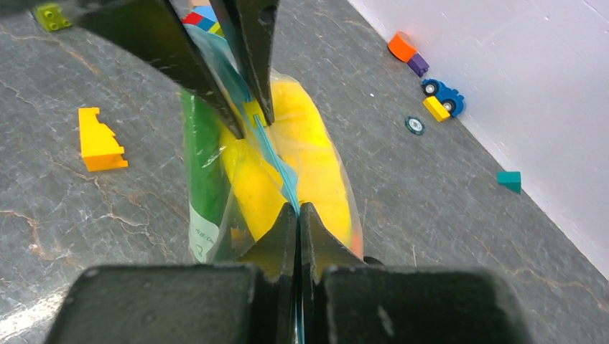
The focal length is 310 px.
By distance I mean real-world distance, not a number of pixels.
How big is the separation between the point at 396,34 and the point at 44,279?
0.679m

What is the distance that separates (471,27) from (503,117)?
0.570 ft

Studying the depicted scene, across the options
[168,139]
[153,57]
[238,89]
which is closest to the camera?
[153,57]

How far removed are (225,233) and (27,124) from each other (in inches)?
12.07

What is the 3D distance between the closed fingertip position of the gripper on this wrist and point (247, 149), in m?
0.054

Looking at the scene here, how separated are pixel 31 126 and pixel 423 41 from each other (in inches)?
25.95

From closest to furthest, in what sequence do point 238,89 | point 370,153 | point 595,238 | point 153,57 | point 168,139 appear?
point 153,57, point 238,89, point 168,139, point 370,153, point 595,238

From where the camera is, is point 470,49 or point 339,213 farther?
point 470,49

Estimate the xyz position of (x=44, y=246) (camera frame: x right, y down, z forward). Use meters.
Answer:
(-0.244, 0.070, 0.289)

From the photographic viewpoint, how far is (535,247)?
49.8 centimetres

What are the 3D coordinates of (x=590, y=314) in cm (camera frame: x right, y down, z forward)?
(43.2, 21.3, 46.5)

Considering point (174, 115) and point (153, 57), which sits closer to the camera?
point (153, 57)

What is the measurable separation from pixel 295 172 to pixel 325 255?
9.4 centimetres

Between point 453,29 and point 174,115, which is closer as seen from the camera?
point 174,115

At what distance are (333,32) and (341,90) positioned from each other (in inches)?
6.22

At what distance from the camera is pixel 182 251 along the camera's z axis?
325 mm

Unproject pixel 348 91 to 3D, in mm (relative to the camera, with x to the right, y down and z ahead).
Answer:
(79, -142, 540)

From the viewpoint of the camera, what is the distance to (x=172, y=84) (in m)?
0.428

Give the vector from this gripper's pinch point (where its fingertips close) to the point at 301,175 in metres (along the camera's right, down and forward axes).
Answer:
(0.001, -0.015, 0.024)

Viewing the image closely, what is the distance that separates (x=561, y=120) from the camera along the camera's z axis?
0.505 meters

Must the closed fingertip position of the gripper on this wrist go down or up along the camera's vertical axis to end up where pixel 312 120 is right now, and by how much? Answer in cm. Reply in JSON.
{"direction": "up", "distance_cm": 5.0}

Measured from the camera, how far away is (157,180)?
35.5 cm

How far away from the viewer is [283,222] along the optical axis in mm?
113

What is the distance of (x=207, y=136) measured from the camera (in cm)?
18.9

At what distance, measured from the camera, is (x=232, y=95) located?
0.551ft

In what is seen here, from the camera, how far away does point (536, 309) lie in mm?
437

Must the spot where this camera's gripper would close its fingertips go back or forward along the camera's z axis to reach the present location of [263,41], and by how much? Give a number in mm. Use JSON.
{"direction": "back", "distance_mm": 21}
